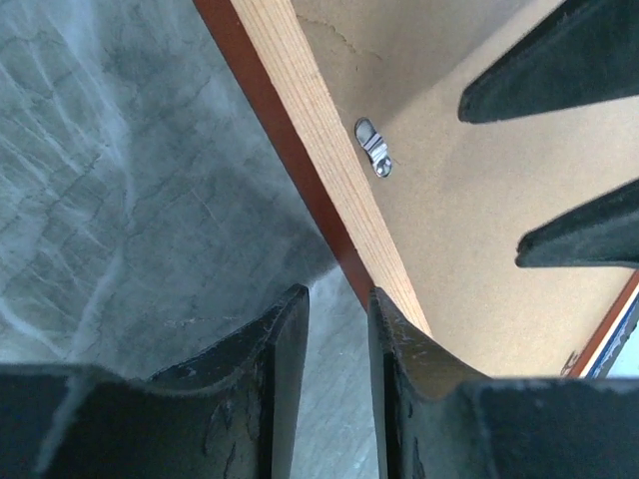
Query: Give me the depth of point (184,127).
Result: Point (184,127) sits 11.4 centimeters from the camera.
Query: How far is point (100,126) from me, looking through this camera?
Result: Relative to the camera, point (100,126) sits at a depth of 10.3 centimeters.
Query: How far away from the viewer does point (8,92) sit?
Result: The camera is separated from point (8,92) by 9.2 centimeters.
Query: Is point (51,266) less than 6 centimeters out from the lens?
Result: no
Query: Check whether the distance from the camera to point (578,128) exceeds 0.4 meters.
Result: no
